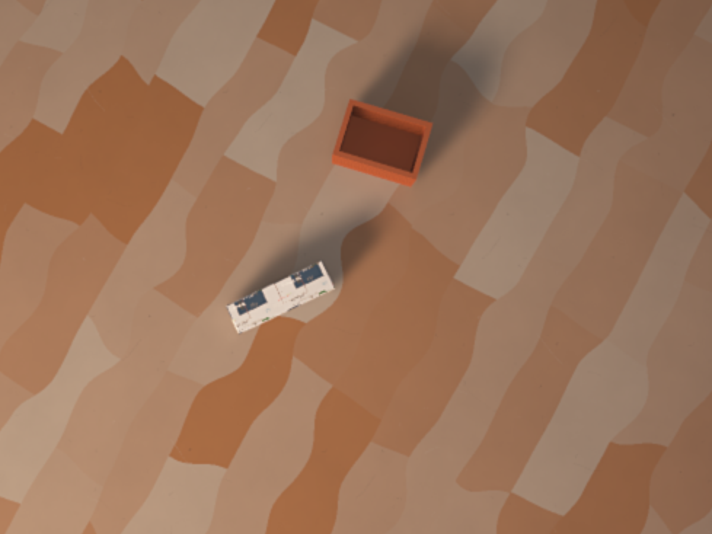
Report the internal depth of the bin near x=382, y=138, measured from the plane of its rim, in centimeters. About 3.6 cm
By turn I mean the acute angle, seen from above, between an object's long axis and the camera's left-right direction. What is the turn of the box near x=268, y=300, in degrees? About 26 degrees
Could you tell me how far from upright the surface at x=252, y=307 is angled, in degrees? About 90 degrees
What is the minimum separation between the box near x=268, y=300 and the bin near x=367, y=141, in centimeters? About 8.7 cm
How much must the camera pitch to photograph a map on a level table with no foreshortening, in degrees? About 4 degrees
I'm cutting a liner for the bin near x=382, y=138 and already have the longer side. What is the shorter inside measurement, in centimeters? About 4.1 cm
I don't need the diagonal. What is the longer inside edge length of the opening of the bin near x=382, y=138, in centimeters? About 6.4 cm
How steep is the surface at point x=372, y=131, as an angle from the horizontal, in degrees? About 1 degree
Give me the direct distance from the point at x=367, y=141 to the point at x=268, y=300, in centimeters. About 16.5 cm
